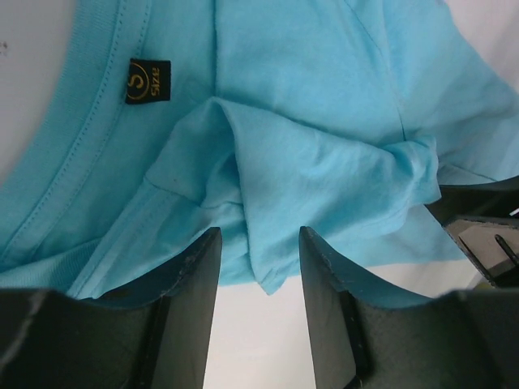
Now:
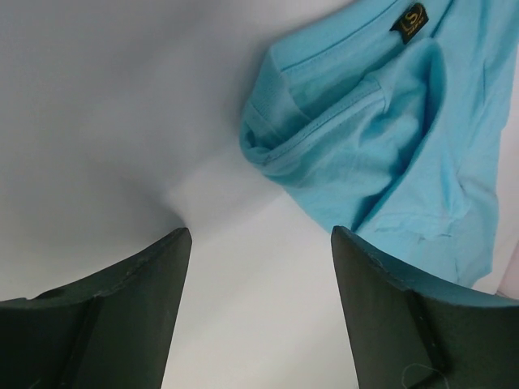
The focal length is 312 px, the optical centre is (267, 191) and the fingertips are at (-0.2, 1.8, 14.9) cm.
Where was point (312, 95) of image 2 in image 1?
[76, 232]
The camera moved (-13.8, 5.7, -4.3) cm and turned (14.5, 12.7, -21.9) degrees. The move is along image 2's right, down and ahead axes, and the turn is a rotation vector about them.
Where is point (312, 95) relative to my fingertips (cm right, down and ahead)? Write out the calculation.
In image 1: (76, 232)
Lens distortion: small
With the camera's turn undone = (76, 232) rotated by (-14.5, -12.7, 21.9) degrees = (-65, 221)
Parallax in x = -65 − 312 = -377 px
Pixels from centre = -65 − 267 = -332 px
Depth = (focal length × move right − pixels from centre × move ahead) ÷ parallax = (312 × (-13.8) − (-332) × (-4.3)) ÷ (-377) = (-4305.6 − 1427.6) ÷ (-377) = -5733.2 ÷ (-377) = 15.2 cm
Right of the camera = (x − centre x) × depth ÷ focal length = (312 − 267) × 15.2 ÷ 312 = 2.2 cm
Down from the camera = (y − centre y) × depth ÷ focal length = (95 − 191) × 15.2 ÷ 312 = -4.7 cm
Offset = (right, down, depth) − fingertips = (2.2, -4.7, 15.2) − (-0.2, 1.8, 14.9) = (2.4, -6.5, 0.3) cm
Is that point where the fingertips would close? no
